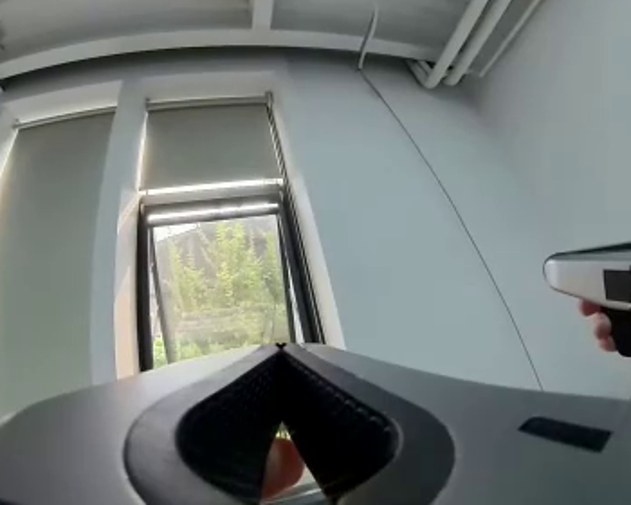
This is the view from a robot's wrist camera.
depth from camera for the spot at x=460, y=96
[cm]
Approximately 171.8 centimetres

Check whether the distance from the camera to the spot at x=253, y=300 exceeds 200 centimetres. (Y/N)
N

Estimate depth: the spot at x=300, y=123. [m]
Approximately 1.215 metres

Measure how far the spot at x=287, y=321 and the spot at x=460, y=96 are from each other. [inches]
Approximately 77.8 inches

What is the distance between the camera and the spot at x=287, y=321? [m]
Approximately 1.463 metres

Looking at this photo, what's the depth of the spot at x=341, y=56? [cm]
Approximately 154.2 centimetres

